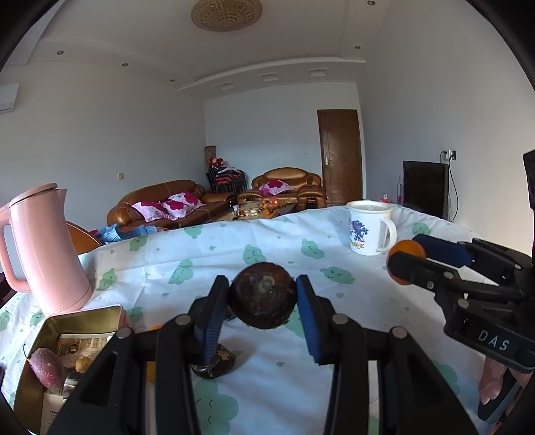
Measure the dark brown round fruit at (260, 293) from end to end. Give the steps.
Real size ≈ 3.8 cm
Edges: (232, 282), (294, 308)
Size in the image = √((294 − 232)² + (308 − 282)²) = 67 px
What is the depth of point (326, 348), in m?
0.066
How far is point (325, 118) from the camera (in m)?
3.726
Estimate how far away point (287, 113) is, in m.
3.860
